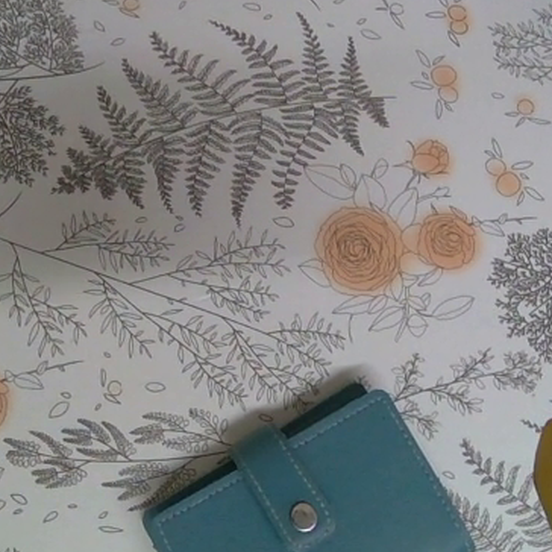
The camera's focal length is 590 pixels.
The TCP must translate sideways to align with the card holder located at <348, 536>, by 4.1 cm to the right.
The TCP must translate sideways to align with the metal snap located at <304, 516>, by 2.4 cm to the right.
From the wrist cam's viewpoint, getting the tool on the card holder located at <348, 536> means going down.
To line the gripper up with the metal snap located at <304, 516> in its own frame, it must move 11.3 cm down.
The along-axis distance from the fingertips to the card holder located at <348, 536> works out to 7.7 cm.
